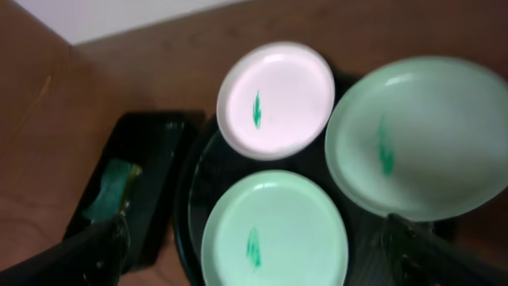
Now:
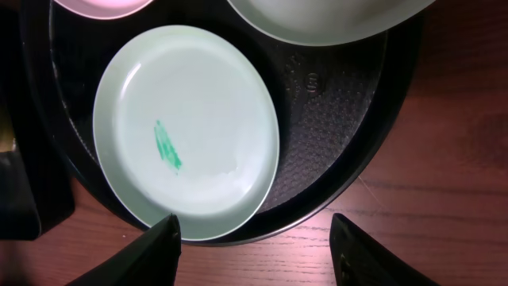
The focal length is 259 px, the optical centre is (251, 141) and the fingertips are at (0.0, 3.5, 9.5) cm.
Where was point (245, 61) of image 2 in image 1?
[333, 211]
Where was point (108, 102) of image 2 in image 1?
[226, 203]
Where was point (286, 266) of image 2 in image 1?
out of view
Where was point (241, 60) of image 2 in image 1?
[331, 209]
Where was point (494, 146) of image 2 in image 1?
out of view
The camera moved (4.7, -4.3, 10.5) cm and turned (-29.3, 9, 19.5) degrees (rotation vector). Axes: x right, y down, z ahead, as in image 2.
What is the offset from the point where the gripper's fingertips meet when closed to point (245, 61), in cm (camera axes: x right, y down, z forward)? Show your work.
Match in image 1: (333, 211)
Lens distortion: small
With the camera's turn undone = (333, 211) rotated by (29.3, -9, -19.5) degrees = (287, 53)
Disparity in x = 287 − 245 = 42 px
Pixels from centre = 287 − 251 = 36 px
Depth = (focal length × move right − pixels from centre × move ahead) / disparity = (259 × 4.7 − 36 × 10.5) / 42 = (1217.3 − 378) / 42 = 839.3 / 42 = 20.0 cm
Right of the camera = (x − centre x) × depth / focal length = (245 − 251) × 20.0 / 259 = -0.5 cm
Down from the camera = (y − centre y) × depth / focal length = (61 − 141) × 20.0 / 259 = -6.2 cm
Offset = (right, down, depth) − fingertips = (-0.5, -6.2, 20.0) − (0.0, 3.5, 9.5) = (-0.5, -9.7, 10.5) cm
Between the fingers? no
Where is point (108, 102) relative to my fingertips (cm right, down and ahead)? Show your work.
Match in image 1: (226, 203)
Lens distortion: small
With the camera's turn undone = (226, 203) rotated by (29.3, -9, -19.5) degrees = (184, 82)
Disparity in x = 184 − 108 = 76 px
Pixels from centre = 184 − 251 = -67 px
Depth = (focal length × move right − pixels from centre × move ahead) / disparity = (259 × 4.7 − (-67) × 10.5) / 76 = (1217.3 − (-703.5)) / 76 = 1920.8 / 76 = 25.3 cm
Right of the camera ≈ -14.2 cm
Down from the camera ≈ -3.9 cm
Offset = (right, down, depth) − fingertips = (-14.2, -3.9, 25.3) − (0.0, 3.5, 9.5) = (-14.2, -7.4, 15.8) cm
Between the fingers? no
